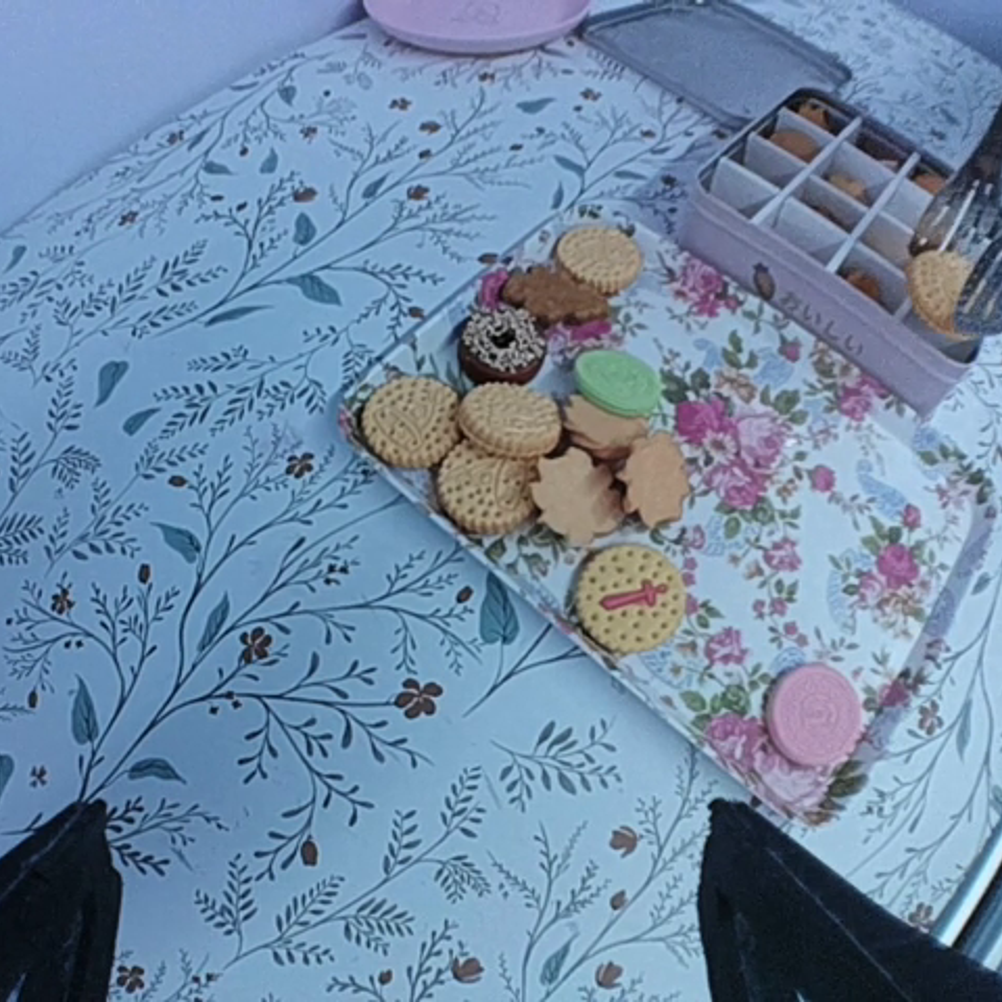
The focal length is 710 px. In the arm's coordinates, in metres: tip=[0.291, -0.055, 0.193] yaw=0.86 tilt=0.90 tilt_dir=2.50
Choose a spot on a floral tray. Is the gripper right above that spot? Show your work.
Floral tray: at (836, 558)
Where the gripper would land: (451, 828)
Offset right in the image ~ 0.184 m
Offset up in the image ~ 0.105 m
Image right, in the arm's axes = (cos(yaw), sin(yaw)) = (cos(0.86), sin(0.86)) = (0.652, 0.758)
Image up, in the arm's axes = (-sin(yaw), cos(yaw)) = (-0.758, 0.652)
Move = offset right * image right + offset up * image up = 0.184 * (0.652, 0.758) + 0.105 * (-0.758, 0.652) = (0.040, 0.208) m
Target = tip + move = (0.291, -0.055) + (0.040, 0.208) = (0.331, 0.153) m
Length of the move = sqrt(0.040**2 + 0.208**2) = 0.212 m
Lined up (within 0.02 m)? 0.212 >= 0.02, so no
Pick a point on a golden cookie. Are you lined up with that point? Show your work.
Golden cookie: at (631, 589)
Where the gripper would land: (451, 828)
Offset right in the image ~ 0.079 m
Offset up in the image ~ 0.096 m
Image right, in the arm's axes = (cos(yaw), sin(yaw)) = (cos(0.86), sin(0.86)) = (0.652, 0.758)
Image up, in the arm's axes = (-sin(yaw), cos(yaw)) = (-0.758, 0.652)
Move = offset right * image right + offset up * image up = 0.079 * (0.652, 0.758) + 0.096 * (-0.758, 0.652) = (-0.021, 0.122) m
Target = tip + move = (0.291, -0.055) + (-0.021, 0.122) = (0.270, 0.067) m
Length of the move = sqrt((-0.021)**2 + 0.122**2) = 0.124 m
Lined up (within 0.02 m)? 0.124 >= 0.02, so no
